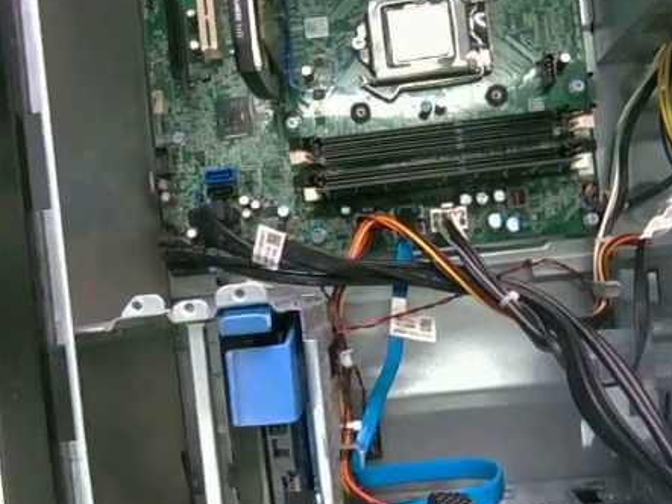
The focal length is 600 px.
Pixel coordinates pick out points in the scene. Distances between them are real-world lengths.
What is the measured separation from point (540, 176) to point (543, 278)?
0.06 metres

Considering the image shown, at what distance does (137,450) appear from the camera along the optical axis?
0.28 meters

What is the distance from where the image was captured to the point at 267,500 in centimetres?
20.4

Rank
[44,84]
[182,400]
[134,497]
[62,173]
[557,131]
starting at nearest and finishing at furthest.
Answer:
[44,84], [62,173], [134,497], [557,131], [182,400]

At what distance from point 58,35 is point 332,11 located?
0.15 m

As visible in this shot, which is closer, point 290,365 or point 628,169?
point 290,365

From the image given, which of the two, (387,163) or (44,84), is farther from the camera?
(387,163)

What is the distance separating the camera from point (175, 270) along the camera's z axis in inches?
13.71

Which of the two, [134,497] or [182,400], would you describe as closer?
[134,497]

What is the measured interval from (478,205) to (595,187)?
6.2 cm

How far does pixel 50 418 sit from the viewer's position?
0.628 ft

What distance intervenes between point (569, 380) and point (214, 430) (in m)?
0.14

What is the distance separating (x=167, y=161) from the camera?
0.35 meters

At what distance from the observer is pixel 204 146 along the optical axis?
0.35 m

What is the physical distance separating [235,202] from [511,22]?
0.18 m

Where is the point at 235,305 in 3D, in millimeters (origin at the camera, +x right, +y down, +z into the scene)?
(-34, 18, 205)

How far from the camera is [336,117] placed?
0.34 metres

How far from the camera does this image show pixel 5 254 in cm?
19.3

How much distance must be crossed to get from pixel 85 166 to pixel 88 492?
0.458 ft

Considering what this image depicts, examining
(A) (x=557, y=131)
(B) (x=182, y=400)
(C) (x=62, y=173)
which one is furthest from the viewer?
(B) (x=182, y=400)

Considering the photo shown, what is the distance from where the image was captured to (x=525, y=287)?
0.28 meters

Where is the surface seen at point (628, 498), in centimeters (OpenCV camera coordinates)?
(16.3, 13.7, 32.5)

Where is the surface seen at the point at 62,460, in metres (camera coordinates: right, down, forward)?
(-0.090, 0.069, 0.193)
